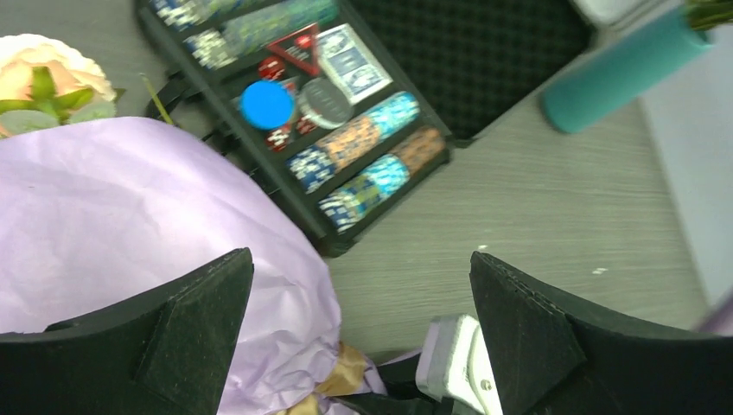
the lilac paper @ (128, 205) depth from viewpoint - 7.9 inches
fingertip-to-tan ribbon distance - 6.5 inches
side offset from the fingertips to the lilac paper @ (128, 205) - Left 4.9 inches
